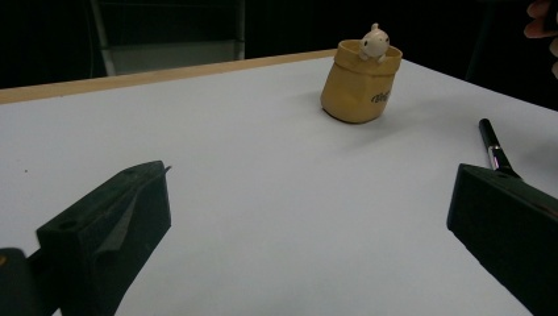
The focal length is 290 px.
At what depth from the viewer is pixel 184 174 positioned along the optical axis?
237mm

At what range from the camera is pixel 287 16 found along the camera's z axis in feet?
5.53

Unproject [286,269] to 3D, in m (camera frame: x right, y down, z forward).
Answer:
(0.004, 0.068, 0.175)

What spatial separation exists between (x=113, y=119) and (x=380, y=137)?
287mm

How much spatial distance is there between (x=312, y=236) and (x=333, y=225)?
2.0cm

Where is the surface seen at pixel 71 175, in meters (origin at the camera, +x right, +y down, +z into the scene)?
(-0.162, 0.013, 0.221)

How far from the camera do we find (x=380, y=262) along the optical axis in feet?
0.61

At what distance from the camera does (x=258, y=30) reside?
68.14 inches

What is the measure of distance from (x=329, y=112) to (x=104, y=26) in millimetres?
1473

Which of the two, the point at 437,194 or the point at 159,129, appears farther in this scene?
the point at 159,129

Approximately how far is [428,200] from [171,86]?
32.8cm

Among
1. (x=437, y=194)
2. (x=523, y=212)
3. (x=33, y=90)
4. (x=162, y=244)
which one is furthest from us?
(x=33, y=90)

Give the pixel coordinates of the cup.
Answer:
(361,82)

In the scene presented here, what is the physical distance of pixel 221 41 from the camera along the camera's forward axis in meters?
1.65

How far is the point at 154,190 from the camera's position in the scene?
3.01 inches

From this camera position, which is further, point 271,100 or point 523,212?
point 271,100

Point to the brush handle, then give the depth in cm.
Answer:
(492, 149), 30.1 cm

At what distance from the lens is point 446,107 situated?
1.338 ft

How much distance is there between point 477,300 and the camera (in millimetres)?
170
